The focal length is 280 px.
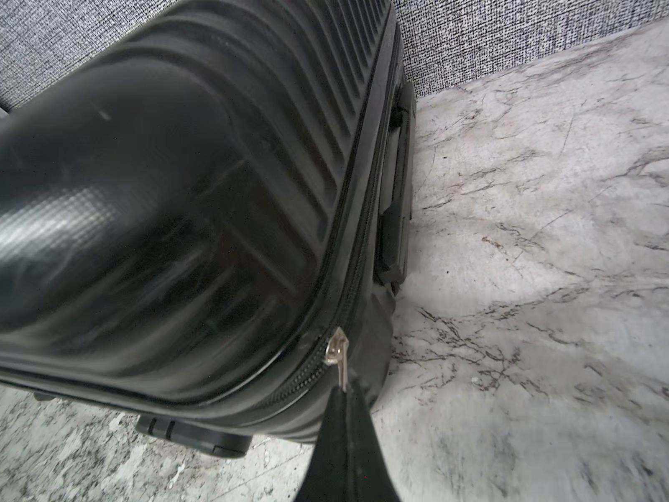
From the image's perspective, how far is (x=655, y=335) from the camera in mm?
162

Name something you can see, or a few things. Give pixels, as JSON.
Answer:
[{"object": "zipper", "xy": [335, 348]}, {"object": "seam track", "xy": [360, 260]}]

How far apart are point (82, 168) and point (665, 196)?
337 millimetres

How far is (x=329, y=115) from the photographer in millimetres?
124

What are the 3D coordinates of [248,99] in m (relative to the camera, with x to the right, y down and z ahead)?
(-0.026, -0.043, 0.085)

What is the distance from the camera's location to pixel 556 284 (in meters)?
0.20

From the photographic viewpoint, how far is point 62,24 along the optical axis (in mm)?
501

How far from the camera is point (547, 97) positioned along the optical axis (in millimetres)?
312

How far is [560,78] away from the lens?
32.3 cm

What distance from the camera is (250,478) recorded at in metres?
0.22

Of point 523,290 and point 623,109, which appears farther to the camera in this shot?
point 623,109

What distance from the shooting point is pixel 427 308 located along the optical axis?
0.23 m

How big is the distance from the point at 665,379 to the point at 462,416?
11.2cm

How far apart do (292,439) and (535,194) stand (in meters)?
0.27

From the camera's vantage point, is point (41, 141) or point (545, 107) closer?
point (41, 141)

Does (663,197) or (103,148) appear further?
(663,197)

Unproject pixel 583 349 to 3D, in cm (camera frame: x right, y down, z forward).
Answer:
(16.0, 5.9, 17.3)

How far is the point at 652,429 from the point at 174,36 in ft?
0.88
